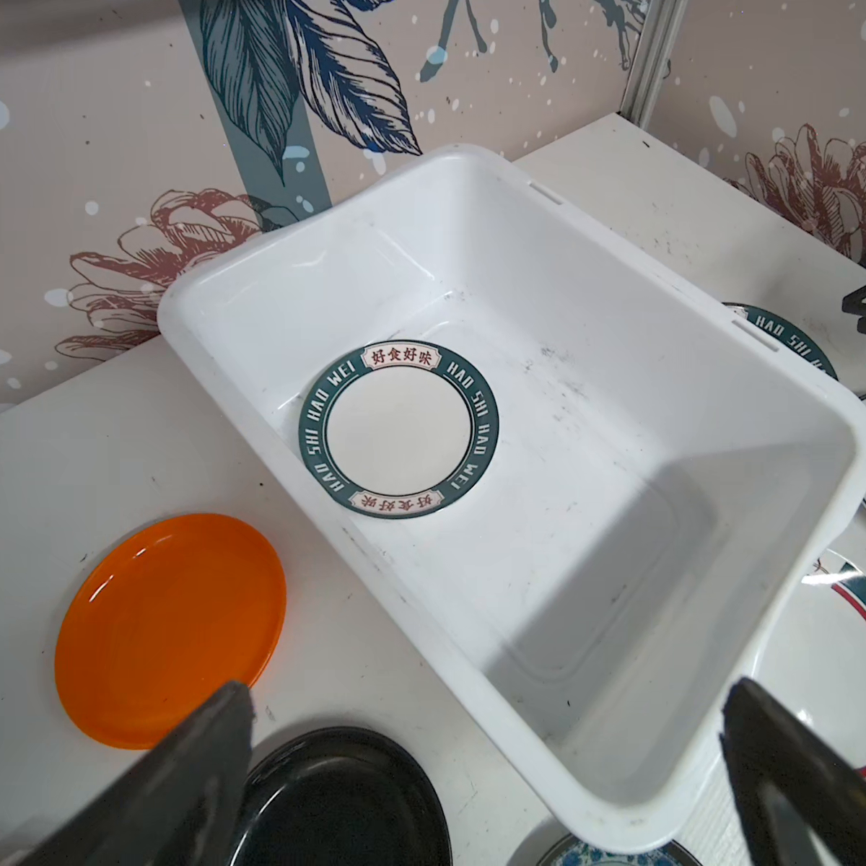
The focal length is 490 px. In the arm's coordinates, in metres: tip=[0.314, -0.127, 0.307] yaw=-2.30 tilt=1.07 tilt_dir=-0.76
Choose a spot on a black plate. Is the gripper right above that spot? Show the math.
Black plate: at (342, 804)
Spot straight below the gripper: (457, 762)
Gap right in the picture ≈ -0.074 m
Gap up in the picture ≈ -0.021 m
Picture right, in the arm's axes = (cos(yaw), sin(yaw)) = (cos(-2.30), sin(-2.30)) = (-0.666, -0.746)
Picture up, in the arm's axes = (-sin(yaw), cos(yaw)) = (0.746, -0.666)
Move = gap right · picture right + gap up · picture up = -0.074 · (-0.666, -0.746) + (-0.021) · (0.746, -0.666) = (0.034, 0.069) m
Target = tip + move = (0.314, -0.127) + (0.034, 0.069) = (0.348, -0.058) m
Length of the move = √(0.034² + 0.069²) = 0.077 m
Lined up (within 0.02 m)? 0.077 ≥ 0.02, so no
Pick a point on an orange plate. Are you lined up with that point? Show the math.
Orange plate: at (174, 618)
Spot straight below the gripper: (457, 762)
Gap right in the picture ≈ -0.211 m
Gap up in the picture ≈ 0.086 m
Picture right, in the arm's axes = (cos(yaw), sin(yaw)) = (cos(-2.30), sin(-2.30)) = (-0.666, -0.746)
Picture up, in the arm's axes = (-sin(yaw), cos(yaw)) = (0.746, -0.666)
Move = gap right · picture right + gap up · picture up = -0.211 · (-0.666, -0.746) + 0.086 · (0.746, -0.666) = (0.205, 0.100) m
Target = tip + move = (0.314, -0.127) + (0.205, 0.100) = (0.519, -0.027) m
Length of the move = √(0.205² + 0.100²) = 0.228 m
Lined up (within 0.02 m)? 0.228 ≥ 0.02, so no
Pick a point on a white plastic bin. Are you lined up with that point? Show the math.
White plastic bin: at (583, 593)
Spot straight below the gripper: (457, 762)
Gap right in the picture ≈ 0.102 m
Gap up in the picture ≈ 0.108 m
Picture right, in the arm's axes = (cos(yaw), sin(yaw)) = (cos(-2.30), sin(-2.30)) = (-0.666, -0.746)
Picture up, in the arm's axes = (-sin(yaw), cos(yaw)) = (0.746, -0.666)
Move = gap right · picture right + gap up · picture up = 0.102 · (-0.666, -0.746) + 0.108 · (0.746, -0.666) = (0.013, -0.148) m
Target = tip + move = (0.314, -0.127) + (0.013, -0.148) = (0.327, -0.275) m
Length of the move = √(0.013² + (-0.148)²) = 0.149 m
Lined up (within 0.02 m)? 0.149 ≥ 0.02, so no
